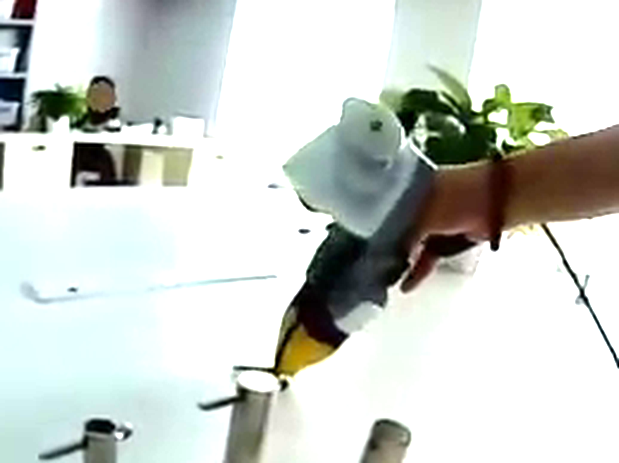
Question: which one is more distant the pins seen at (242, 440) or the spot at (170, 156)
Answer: That's the spot at (170, 156).

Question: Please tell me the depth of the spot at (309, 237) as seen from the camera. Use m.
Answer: Depth: 0.875 m.

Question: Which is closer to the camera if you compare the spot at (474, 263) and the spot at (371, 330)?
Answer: Closer: the spot at (371, 330)

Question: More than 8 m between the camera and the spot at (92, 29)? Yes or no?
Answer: No

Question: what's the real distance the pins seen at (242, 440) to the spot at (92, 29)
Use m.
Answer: I'd say 5.569 m.

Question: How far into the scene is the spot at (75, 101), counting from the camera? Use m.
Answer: Roughly 2.989 m.

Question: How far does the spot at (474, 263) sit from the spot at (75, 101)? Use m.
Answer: Approximately 2.895 m.

